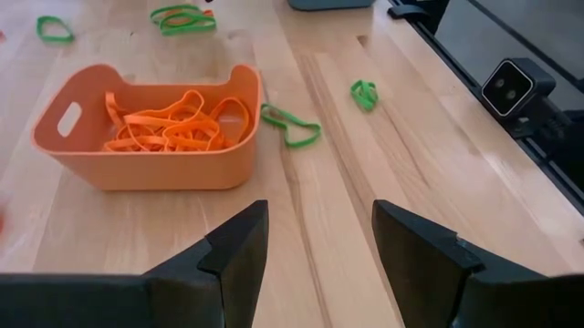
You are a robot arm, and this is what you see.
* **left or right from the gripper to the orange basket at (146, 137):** left
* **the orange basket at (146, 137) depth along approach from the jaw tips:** 14 cm
